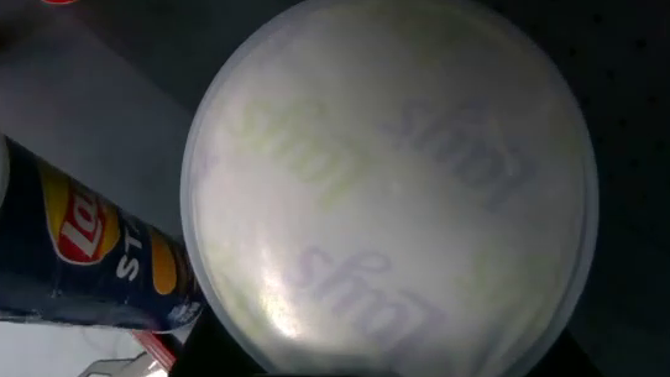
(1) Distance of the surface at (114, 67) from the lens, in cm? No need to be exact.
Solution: 38 centimeters
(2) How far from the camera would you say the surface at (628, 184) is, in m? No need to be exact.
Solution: 0.29 meters
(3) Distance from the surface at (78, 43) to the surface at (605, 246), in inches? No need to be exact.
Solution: 20 inches
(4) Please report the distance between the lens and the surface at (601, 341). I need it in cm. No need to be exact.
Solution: 29 centimeters
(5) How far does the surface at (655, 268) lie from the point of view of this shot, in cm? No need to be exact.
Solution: 30 centimeters
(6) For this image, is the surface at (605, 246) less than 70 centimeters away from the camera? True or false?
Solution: True
